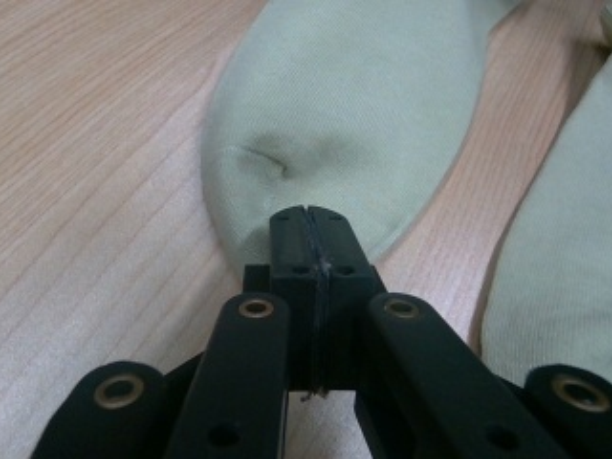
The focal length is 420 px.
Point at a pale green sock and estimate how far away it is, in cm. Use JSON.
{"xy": [345, 96], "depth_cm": 11.7}
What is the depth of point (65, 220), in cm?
11.4
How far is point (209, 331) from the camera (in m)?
0.104
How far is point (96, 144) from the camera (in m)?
0.124
